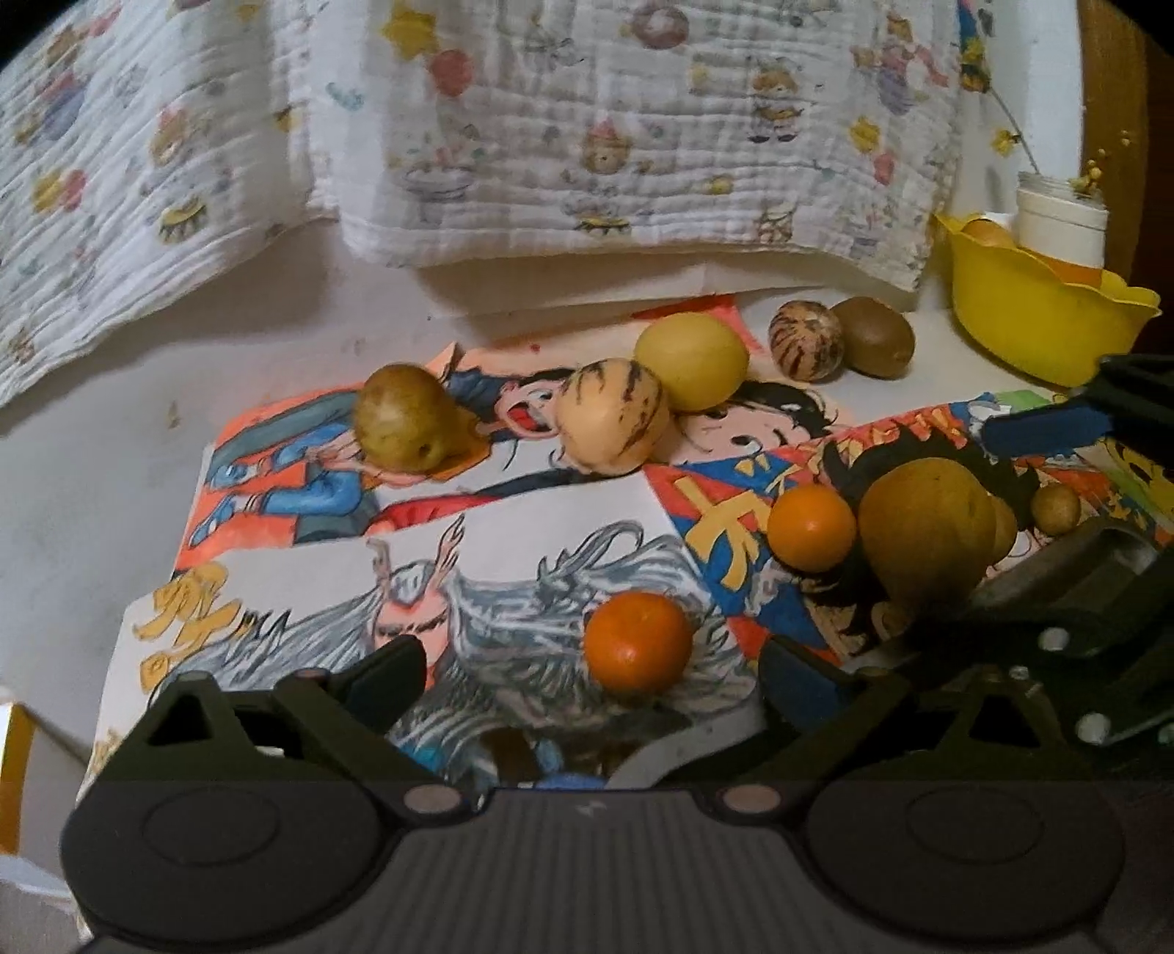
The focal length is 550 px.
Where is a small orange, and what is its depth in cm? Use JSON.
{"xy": [638, 643], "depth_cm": 15.5}
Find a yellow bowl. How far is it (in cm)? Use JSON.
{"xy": [1035, 323], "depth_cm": 27.7}
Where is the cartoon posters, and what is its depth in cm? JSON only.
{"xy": [513, 579], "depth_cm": 20.4}
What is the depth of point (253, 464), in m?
0.27
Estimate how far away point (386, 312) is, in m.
0.31
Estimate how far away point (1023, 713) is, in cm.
6.6
